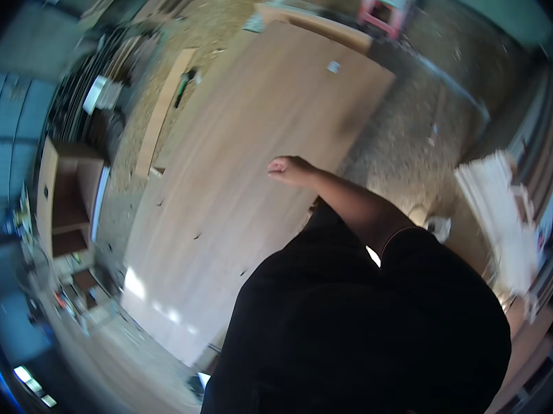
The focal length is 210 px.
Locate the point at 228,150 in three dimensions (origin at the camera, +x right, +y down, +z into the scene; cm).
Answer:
(-18.7, -22.0, 79.1)

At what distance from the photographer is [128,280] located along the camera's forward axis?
984 millimetres

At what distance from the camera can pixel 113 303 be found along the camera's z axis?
1638 millimetres

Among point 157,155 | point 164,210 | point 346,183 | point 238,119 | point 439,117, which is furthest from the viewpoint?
point 157,155

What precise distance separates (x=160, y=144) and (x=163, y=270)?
1026 millimetres

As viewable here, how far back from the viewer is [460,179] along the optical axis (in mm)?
1055

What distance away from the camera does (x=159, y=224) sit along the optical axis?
35.37 inches

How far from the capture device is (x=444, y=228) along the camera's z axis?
0.988 meters

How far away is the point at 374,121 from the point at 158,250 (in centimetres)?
141.9

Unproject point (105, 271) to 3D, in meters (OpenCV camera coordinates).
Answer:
(-1.838, 0.683, 1.671)

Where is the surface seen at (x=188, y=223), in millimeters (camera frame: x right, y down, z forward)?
(-375, 72, 859)

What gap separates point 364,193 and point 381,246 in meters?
0.119

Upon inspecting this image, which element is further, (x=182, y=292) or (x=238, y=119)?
(x=182, y=292)

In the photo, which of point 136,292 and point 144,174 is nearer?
point 136,292

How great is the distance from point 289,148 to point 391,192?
2.754ft

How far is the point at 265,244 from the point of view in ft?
2.573

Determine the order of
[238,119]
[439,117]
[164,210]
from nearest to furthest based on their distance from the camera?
[238,119]
[164,210]
[439,117]

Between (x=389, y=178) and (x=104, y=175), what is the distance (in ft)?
7.881

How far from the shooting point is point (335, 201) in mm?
418

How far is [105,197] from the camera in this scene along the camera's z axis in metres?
1.617

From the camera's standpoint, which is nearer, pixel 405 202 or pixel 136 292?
pixel 136 292

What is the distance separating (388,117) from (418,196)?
549 mm

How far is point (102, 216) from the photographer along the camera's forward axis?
1.659 metres
